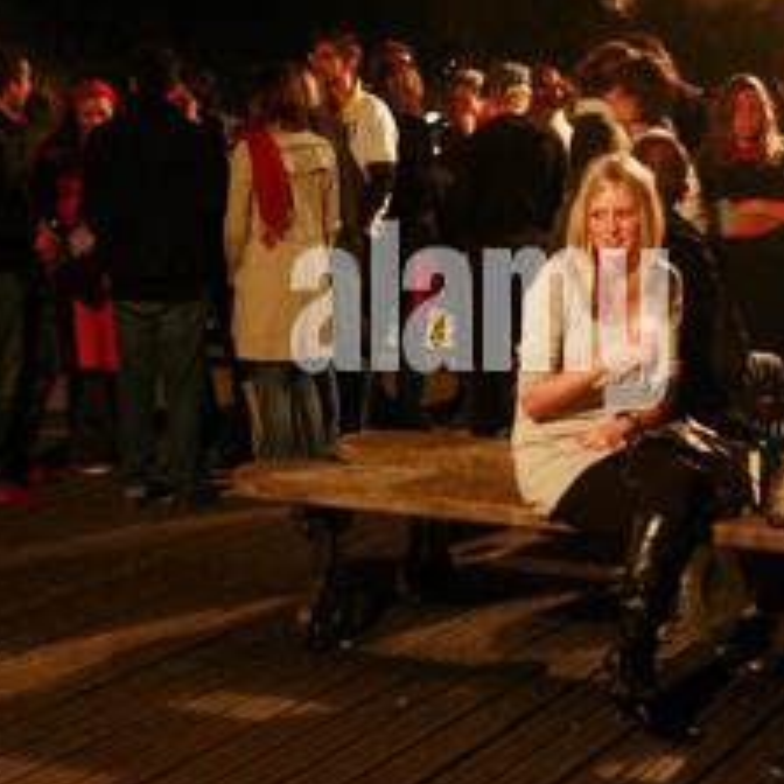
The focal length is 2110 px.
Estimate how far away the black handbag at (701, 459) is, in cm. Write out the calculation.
Edge pixels: (642, 435), (748, 507)
Actual size ~ 36.1 cm
Apparent size = sqrt((748 - 642)**2 + (507 - 435)**2) = 128 px
Depth = focal length * actual size / apparent size = 2110 * 36.1 / 128 = 595.1 cm
